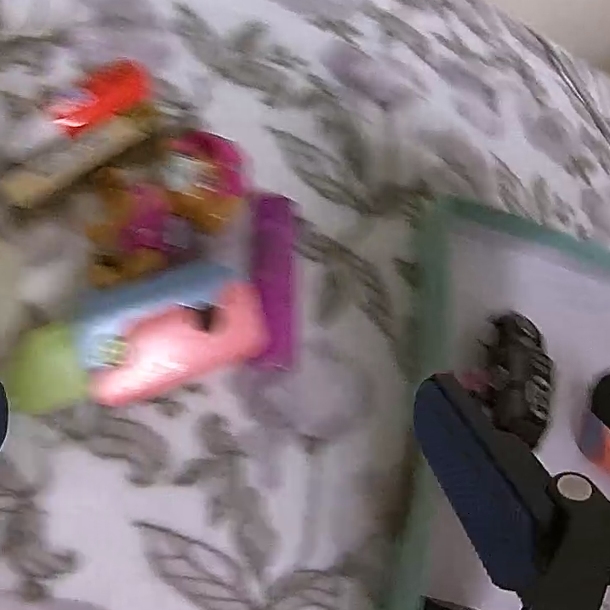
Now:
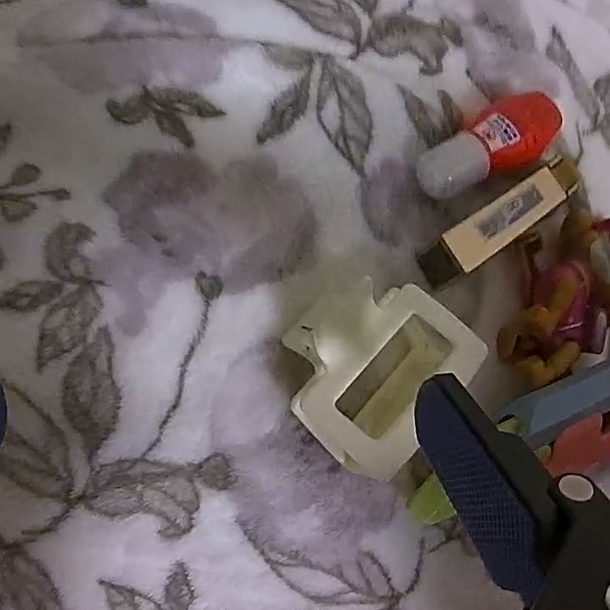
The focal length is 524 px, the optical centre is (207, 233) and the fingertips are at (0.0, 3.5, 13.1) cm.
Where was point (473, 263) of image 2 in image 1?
[32, 200]
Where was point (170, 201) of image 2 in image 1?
out of view
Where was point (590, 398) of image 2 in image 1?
[165, 296]
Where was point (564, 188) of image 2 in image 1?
[143, 130]
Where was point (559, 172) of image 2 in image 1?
[139, 118]
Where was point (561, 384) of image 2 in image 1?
[126, 285]
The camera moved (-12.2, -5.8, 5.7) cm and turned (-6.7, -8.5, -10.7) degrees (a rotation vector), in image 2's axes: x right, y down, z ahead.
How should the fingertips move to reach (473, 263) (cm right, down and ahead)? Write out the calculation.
Same point in image 1: (32, 200)
Lens distortion: too large to triangulate
Estimated depth ≈ 15.1 cm
Right of the camera ≈ 8.4 cm
Down from the camera ≈ 1.0 cm
Offset = (right, down, depth) - fingertips = (8.4, 1.0, 15.1) - (0.0, 3.5, 13.1) = (8.4, -2.5, 2.0) cm
Is that point where the fingertips would close? no
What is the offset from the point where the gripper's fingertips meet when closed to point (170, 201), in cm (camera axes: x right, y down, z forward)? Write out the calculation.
Same point in image 1: out of view, so can't triangulate
Estimated depth ≈ 16.3 cm
Right of the camera = (x - centre x) · depth / focal length = (170 - 207) · 16.3 / 524 = -1.2 cm
Down from the camera = (y - centre y) · depth / focal length = (201 - 233) · 16.3 / 524 = -1.0 cm
Offset = (right, down, depth) - fingertips = (-1.2, -1.0, 16.3) - (0.0, 3.5, 13.1) = (-1.2, -4.5, 3.2) cm
Is that point where the fingertips would close? no
